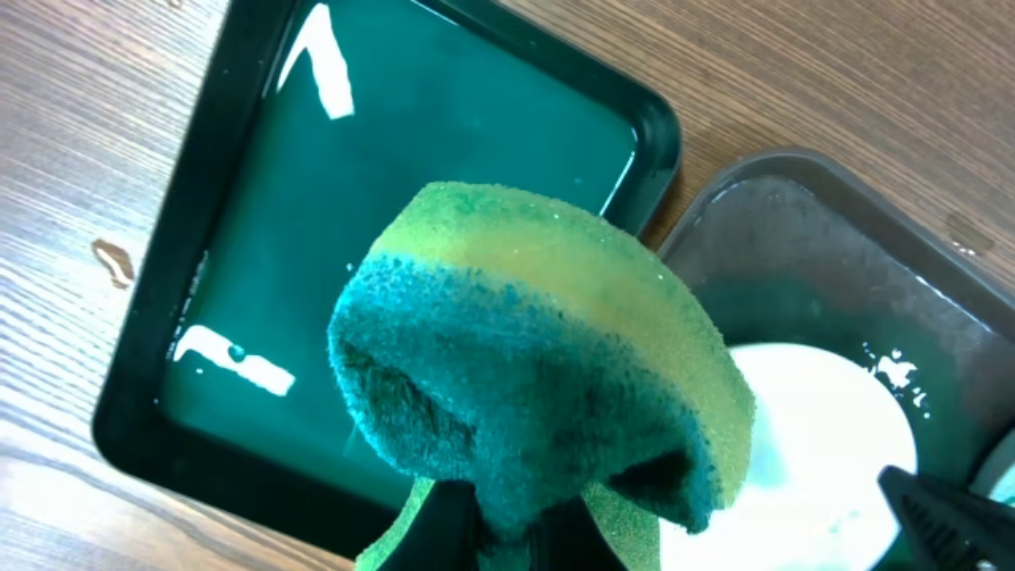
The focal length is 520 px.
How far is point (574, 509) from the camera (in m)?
0.07
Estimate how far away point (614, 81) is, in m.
0.22
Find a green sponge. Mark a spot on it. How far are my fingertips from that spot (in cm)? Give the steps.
Where the fingertips would meet: pixel (503, 469), depth ~ 9.5 cm
Green sponge: pixel (541, 379), depth ~ 7.0 cm
Ahead = object depth - fingertip depth = 7.0 - 9.5 = -2.5 cm
Right of the fingertips ~ 0.5 cm
Down from the fingertips ~ -2.1 cm
Total distance = sqrt(ahead**2 + right**2 + down**2) = sqrt((-2.5)**2 + 0.5**2 + (-2.1)**2) = 3.3 cm
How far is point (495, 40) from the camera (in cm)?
23.3
